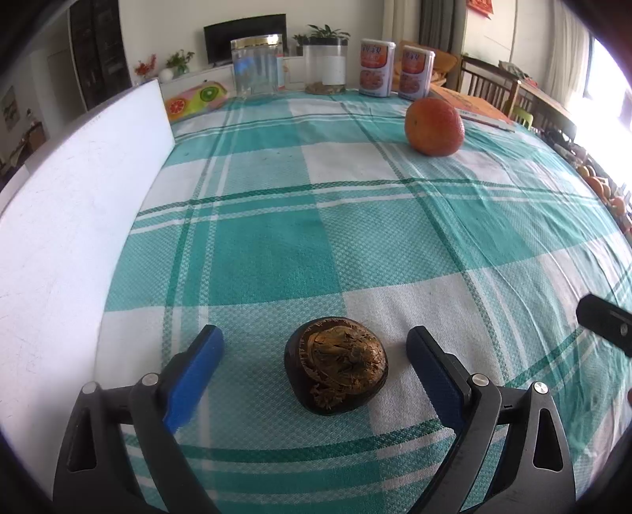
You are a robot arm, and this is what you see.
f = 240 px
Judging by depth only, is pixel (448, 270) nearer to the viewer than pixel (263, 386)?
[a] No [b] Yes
[a]
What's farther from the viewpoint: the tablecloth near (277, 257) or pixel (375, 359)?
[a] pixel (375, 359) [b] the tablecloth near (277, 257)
[b]
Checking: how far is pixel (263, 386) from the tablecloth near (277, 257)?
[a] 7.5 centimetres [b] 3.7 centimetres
[a]
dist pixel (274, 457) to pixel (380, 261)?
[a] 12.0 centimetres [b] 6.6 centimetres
[a]
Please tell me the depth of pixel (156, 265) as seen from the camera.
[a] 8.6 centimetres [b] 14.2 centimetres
[b]
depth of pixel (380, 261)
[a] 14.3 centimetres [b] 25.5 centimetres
[a]
